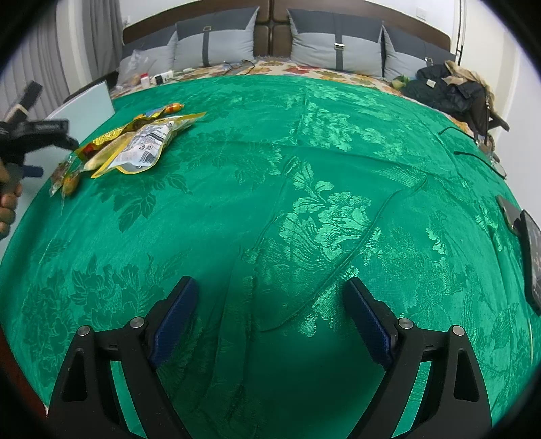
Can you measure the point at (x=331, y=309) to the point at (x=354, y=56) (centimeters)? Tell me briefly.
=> About 129.1 centimetres apart.
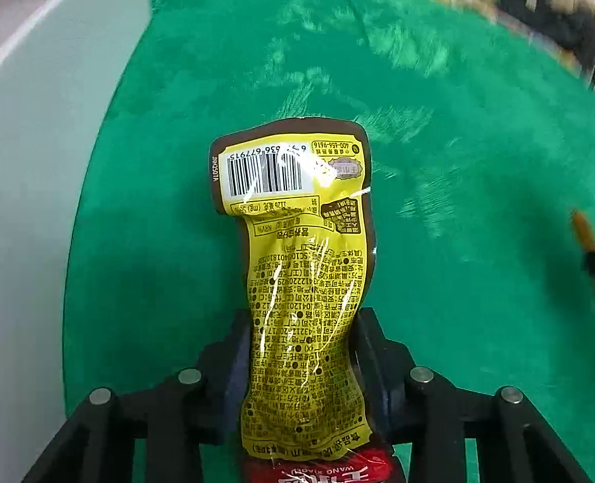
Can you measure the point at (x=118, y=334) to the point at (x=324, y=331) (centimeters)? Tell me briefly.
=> About 9.6 centimetres apart.
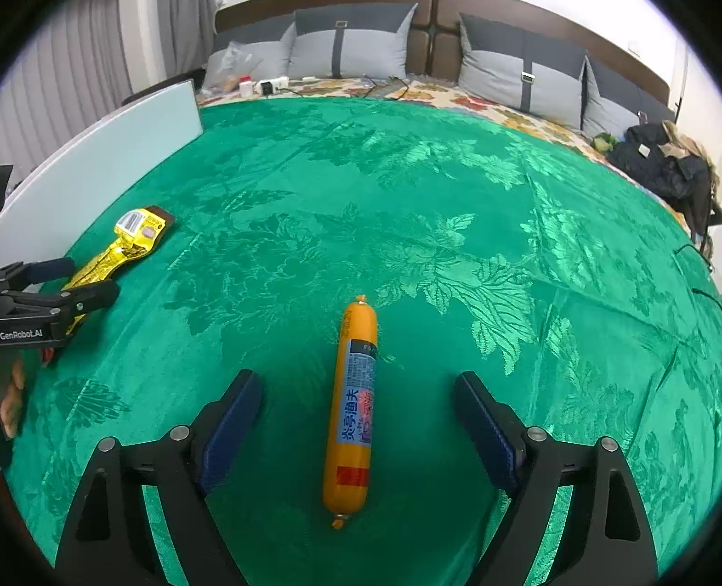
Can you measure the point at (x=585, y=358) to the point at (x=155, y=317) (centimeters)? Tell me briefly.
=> About 25.0 centimetres apart.
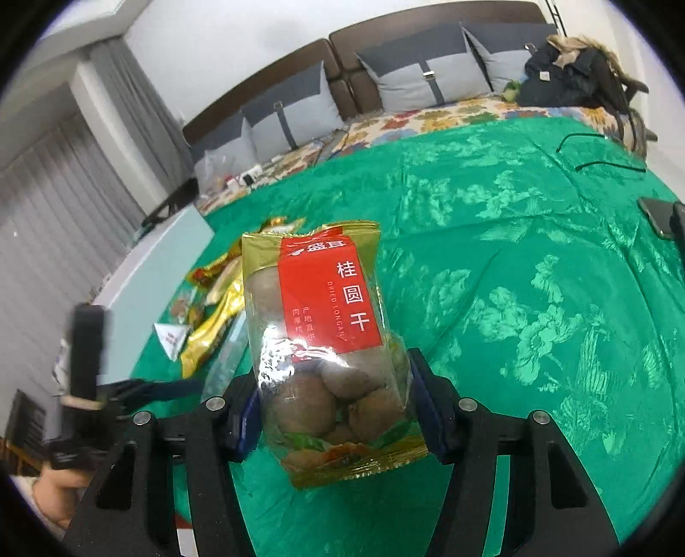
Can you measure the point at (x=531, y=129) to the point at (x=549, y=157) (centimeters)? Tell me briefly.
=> About 15.2 centimetres apart.
